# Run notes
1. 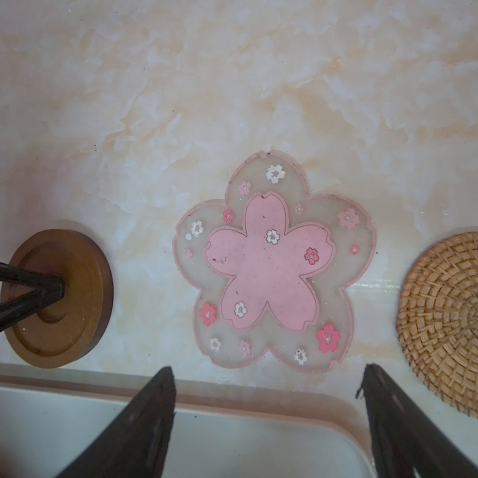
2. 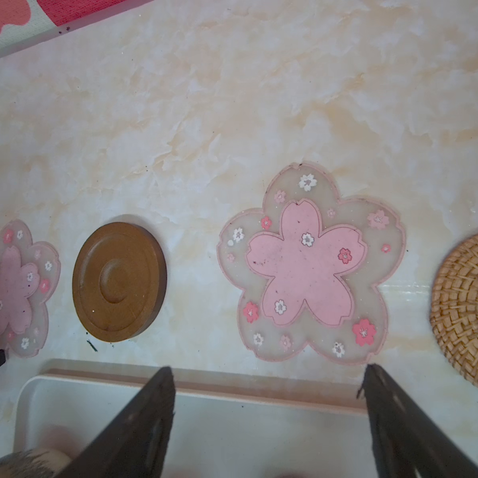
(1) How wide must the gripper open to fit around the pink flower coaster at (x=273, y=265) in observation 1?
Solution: The physical width of the pink flower coaster at (x=273, y=265) in observation 1 comes out to 5.6 inches.
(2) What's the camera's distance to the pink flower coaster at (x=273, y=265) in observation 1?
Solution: Looking through the camera, the pink flower coaster at (x=273, y=265) in observation 1 is about 7.9 inches away.
